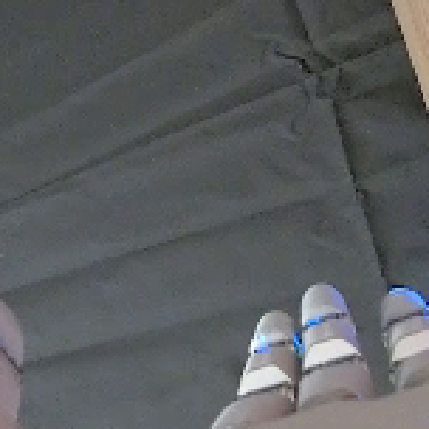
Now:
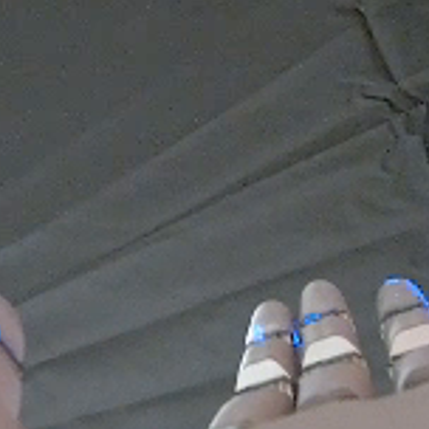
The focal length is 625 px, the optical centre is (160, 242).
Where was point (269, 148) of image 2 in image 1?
[178, 101]
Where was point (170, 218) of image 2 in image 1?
[71, 169]
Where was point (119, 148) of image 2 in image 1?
[22, 90]
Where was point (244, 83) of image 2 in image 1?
[157, 30]
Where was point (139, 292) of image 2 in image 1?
[34, 246]
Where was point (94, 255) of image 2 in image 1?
out of view
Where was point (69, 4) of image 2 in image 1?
out of view
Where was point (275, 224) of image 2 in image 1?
[179, 182]
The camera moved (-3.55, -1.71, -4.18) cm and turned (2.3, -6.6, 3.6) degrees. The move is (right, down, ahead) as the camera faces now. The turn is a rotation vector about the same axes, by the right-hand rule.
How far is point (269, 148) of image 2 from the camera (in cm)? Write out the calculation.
In image 1: (178, 101)
Lens distortion: small, but non-square pixels can throw off triangulation
Depth by eye: about 72.4 cm
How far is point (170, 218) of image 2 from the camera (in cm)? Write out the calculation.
In image 1: (71, 169)
Lens distortion: small, but non-square pixels can throw off triangulation
Depth by eye: about 78.4 cm
